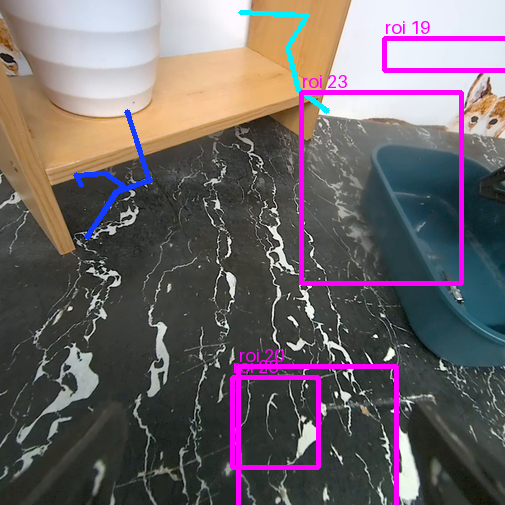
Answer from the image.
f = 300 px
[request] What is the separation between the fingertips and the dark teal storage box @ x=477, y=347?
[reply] The gap is 8.0 inches.
